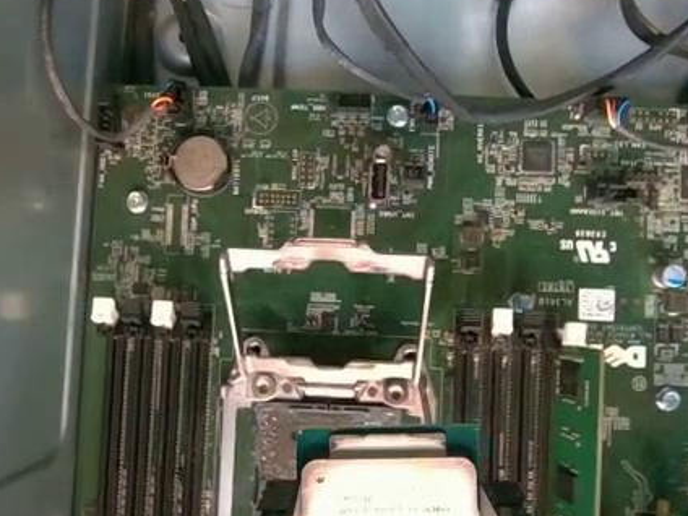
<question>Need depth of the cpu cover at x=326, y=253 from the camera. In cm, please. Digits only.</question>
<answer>23.1</answer>
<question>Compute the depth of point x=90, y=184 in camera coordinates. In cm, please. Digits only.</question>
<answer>23.7</answer>
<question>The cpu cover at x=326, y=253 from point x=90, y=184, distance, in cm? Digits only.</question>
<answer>9.1</answer>
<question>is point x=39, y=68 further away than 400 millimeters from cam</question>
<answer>no</answer>
